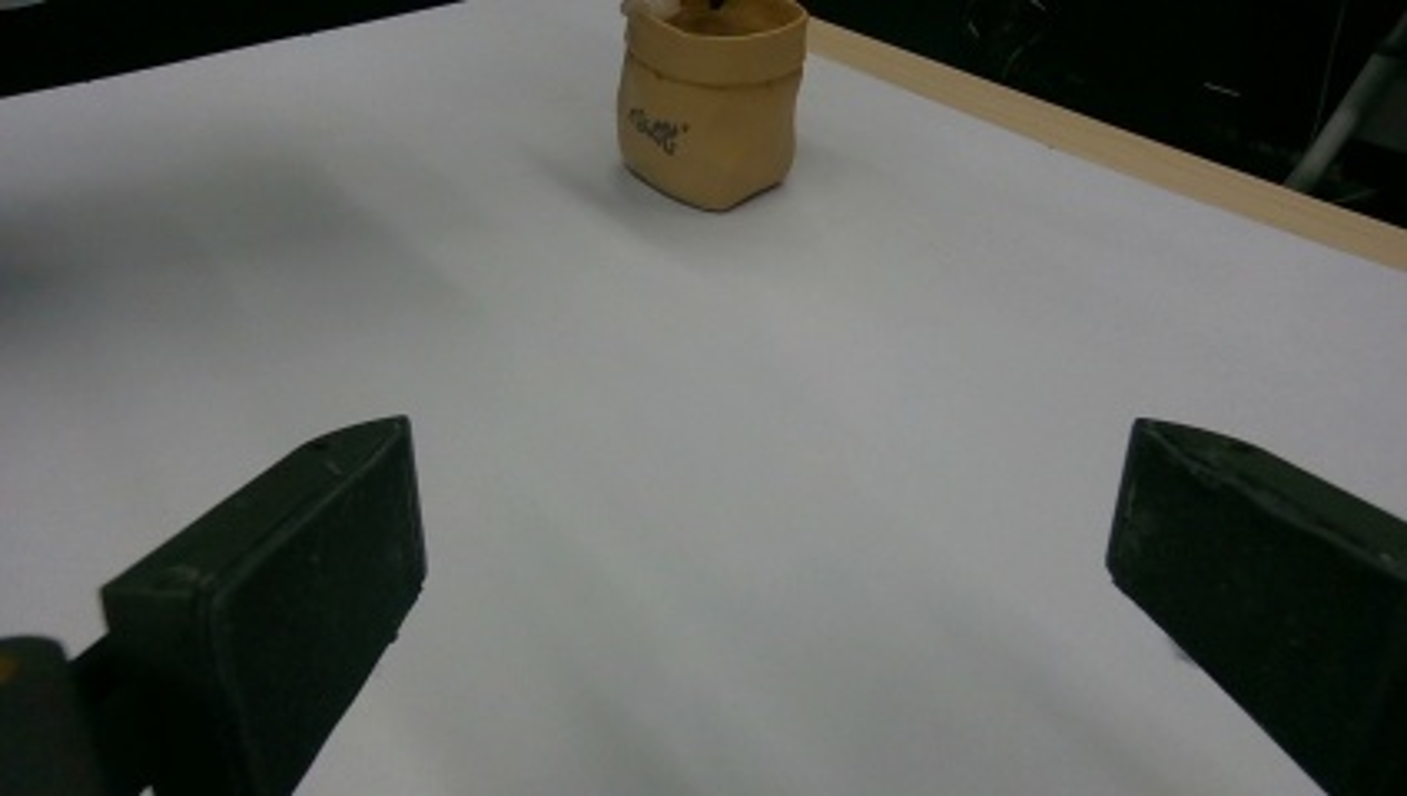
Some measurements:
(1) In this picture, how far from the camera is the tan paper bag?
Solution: 28.9 cm
